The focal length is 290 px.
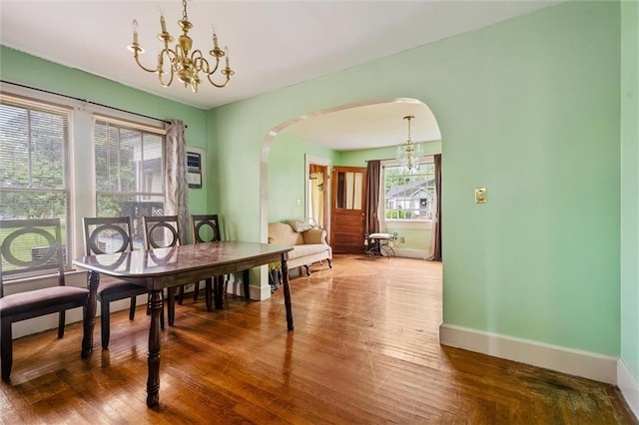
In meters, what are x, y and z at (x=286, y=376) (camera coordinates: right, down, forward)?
(-0.22, 1.09, 1.91)

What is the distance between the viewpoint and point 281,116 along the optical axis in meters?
3.33

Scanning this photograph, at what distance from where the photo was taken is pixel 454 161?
2.33 m

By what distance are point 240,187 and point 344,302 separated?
1980 millimetres

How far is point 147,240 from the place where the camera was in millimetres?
3039

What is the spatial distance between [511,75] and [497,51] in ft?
0.72

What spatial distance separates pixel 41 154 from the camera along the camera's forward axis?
2645mm

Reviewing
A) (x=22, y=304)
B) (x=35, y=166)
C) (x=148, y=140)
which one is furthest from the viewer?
(x=148, y=140)

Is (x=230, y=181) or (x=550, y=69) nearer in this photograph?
(x=550, y=69)

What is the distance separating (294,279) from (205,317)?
1.82 metres

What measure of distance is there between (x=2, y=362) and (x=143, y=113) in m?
2.64

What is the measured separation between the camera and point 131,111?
129 inches

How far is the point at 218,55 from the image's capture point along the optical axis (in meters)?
1.84

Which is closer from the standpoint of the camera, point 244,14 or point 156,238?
point 244,14

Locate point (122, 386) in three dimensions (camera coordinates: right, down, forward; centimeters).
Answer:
(-124, 109, 180)

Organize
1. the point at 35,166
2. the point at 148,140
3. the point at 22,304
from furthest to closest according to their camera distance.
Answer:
the point at 148,140, the point at 35,166, the point at 22,304

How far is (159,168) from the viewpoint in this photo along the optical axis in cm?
363

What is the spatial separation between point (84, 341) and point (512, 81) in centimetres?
371

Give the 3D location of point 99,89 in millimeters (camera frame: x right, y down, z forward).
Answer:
(-2314, -1296, 3020)

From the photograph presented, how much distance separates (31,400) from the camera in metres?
1.66

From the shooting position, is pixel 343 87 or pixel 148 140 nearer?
pixel 343 87

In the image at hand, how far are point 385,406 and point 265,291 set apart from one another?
2244mm

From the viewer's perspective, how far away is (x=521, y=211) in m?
2.09
